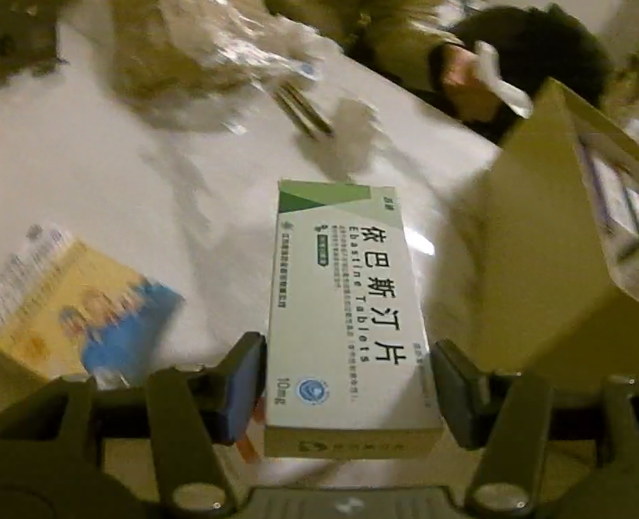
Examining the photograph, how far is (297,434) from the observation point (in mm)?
132

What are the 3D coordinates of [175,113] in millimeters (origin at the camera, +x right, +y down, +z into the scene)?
(-96, -95, 321)

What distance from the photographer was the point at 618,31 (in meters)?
3.762

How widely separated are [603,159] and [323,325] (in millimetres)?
388

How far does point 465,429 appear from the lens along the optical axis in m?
0.108

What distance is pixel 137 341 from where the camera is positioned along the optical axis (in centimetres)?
19.3

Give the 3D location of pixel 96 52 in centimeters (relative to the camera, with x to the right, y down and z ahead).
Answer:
(-16.6, -14.9, 33.1)

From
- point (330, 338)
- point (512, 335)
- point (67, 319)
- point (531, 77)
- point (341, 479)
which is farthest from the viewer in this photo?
point (531, 77)

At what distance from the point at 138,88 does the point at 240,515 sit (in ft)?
1.032

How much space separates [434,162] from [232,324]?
0.866 feet

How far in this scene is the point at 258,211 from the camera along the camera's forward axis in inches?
11.99

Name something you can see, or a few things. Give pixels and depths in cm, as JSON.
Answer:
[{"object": "green-and-white medicine box", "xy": [350, 312], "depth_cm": 15.8}, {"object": "cardboard box", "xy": [548, 242], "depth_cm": 27.5}]

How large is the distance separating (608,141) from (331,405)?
423mm

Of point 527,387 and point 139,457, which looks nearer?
point 527,387

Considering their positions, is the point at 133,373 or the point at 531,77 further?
the point at 531,77

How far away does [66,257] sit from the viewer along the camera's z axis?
0.199 metres

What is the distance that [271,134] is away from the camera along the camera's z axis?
0.360 metres

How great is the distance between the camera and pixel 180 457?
74mm
